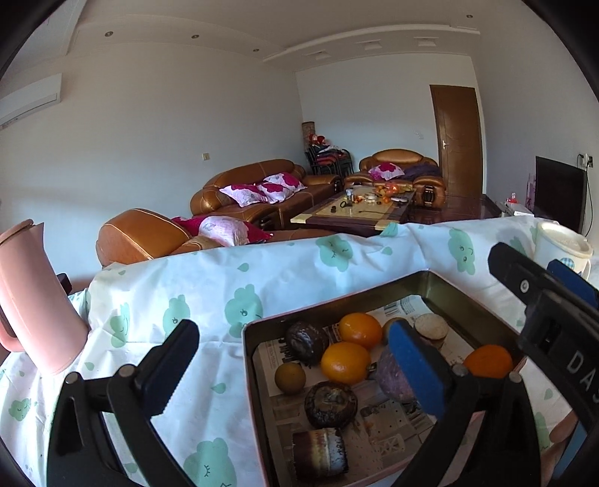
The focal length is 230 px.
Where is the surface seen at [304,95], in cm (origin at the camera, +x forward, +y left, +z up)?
(385.1, -24.9, 328.0)

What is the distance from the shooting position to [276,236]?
155.0cm

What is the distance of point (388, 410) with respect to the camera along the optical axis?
0.434 feet

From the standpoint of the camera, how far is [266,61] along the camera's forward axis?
294.7 cm

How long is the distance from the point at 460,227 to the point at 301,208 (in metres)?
2.374

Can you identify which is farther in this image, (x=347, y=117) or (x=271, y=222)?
(x=347, y=117)

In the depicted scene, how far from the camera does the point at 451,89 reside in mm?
2466

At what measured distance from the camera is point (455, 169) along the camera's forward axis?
10.285 ft

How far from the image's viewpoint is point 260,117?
3189 mm

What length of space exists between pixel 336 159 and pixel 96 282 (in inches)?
155.50

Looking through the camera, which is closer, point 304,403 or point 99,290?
point 304,403

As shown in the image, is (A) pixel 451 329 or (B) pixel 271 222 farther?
(B) pixel 271 222

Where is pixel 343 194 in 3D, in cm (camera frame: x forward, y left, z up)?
(215.0, -50.0, 59.8)

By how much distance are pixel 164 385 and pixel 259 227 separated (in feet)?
6.784

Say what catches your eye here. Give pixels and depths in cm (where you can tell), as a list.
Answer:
- pink jug (33,299)
- small brownish-green fruit (289,378): 16.0 cm
- rectangular tin tray (249,359)
- coffee table (356,214): 158.4 cm
- purple passion fruit (393,378): 12.3 cm

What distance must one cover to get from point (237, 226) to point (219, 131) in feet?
6.735

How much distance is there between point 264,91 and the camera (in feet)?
10.298

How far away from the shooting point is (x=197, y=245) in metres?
1.042
